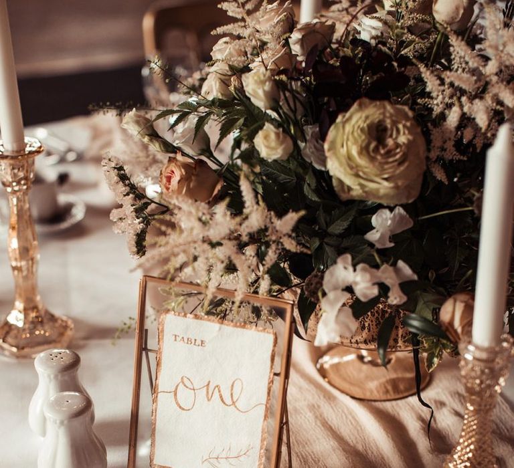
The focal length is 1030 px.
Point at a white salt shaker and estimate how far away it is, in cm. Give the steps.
Position in the image: (53, 383)
Opposite edges: (33, 431), (67, 349)
Span in pixels = √((67 - 33)² + (431 - 349)²) = 89 px
Real span ≈ 7.2 cm
Depth = focal length × real span / span in pixels = 1030 × 7.2 / 89 = 83.3 cm
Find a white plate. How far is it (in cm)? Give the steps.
Position in the image: (66, 215)
Opposite edges: (39, 233), (81, 200)
Span in pixels = √((81 - 39)² + (233 - 200)²) = 53 px
Real span ≈ 6.5 cm
Depth = focal length × real span / span in pixels = 1030 × 6.5 / 53 = 126.3 cm
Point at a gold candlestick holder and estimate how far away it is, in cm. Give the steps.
Position in the image: (480, 403)
Opposite edges: (470, 467), (502, 336)
Span in pixels = √((502 - 470)² + (467 - 336)²) = 135 px
Real span ≈ 9.4 cm
Depth = focal length × real span / span in pixels = 1030 × 9.4 / 135 = 71.7 cm
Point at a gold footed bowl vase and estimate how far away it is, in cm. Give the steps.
Position in the image: (367, 364)
Opposite edges: (318, 370), (411, 355)
Span in pixels = √((411 - 318)² + (370 - 355)²) = 94 px
Real span ≈ 8.5 cm
Depth = focal length × real span / span in pixels = 1030 × 8.5 / 94 = 93.1 cm
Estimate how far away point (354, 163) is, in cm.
70.3
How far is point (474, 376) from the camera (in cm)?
70.6
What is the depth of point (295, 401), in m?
0.92
